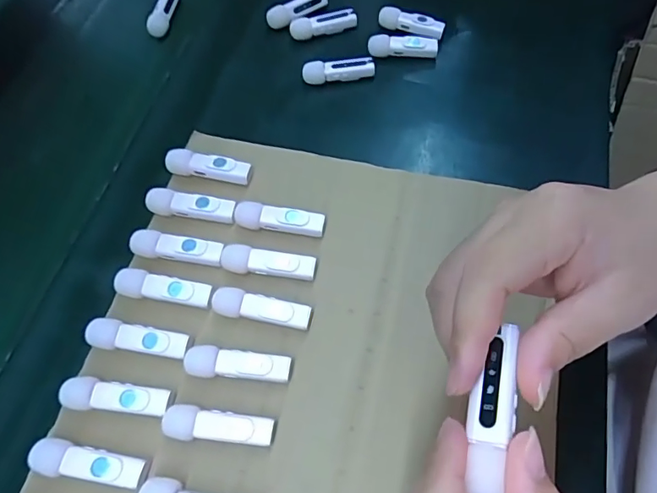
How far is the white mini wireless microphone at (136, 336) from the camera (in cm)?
31.6
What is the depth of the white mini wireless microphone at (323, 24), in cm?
48.7
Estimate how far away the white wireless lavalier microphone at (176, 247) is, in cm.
34.6
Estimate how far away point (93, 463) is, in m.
0.277
